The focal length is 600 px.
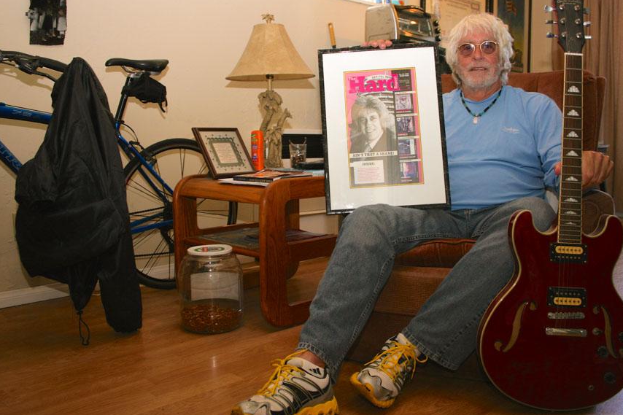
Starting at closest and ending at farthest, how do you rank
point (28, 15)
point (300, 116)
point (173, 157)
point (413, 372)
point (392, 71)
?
point (413, 372) → point (392, 71) → point (28, 15) → point (173, 157) → point (300, 116)

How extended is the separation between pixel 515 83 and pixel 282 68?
88cm

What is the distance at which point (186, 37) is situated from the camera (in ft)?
8.95

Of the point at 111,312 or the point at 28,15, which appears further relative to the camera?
the point at 28,15

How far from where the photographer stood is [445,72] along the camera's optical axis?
141 inches

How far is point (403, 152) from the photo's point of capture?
1690 mm

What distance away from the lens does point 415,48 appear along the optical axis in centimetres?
173

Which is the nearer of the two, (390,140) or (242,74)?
(390,140)

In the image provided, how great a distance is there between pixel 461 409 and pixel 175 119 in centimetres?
184

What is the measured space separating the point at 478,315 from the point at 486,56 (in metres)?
0.80

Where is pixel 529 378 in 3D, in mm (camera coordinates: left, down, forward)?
(-491, 385, 1344)

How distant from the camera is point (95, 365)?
5.68 feet

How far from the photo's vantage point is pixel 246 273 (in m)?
2.63

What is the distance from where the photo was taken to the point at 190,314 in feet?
6.67

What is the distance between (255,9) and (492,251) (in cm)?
203

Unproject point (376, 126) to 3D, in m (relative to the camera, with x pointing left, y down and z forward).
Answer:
(-0.19, -0.23, 1.70)

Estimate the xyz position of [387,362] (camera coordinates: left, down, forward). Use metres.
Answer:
(-0.18, 0.37, 1.41)

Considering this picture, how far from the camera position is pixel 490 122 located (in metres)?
1.76

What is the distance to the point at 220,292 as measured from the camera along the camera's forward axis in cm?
210

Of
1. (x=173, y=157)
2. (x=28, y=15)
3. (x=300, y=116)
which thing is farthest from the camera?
(x=300, y=116)

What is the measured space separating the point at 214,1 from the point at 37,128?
1.01 meters

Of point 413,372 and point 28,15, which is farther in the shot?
point 28,15

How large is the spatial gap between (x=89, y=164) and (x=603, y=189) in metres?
4.10
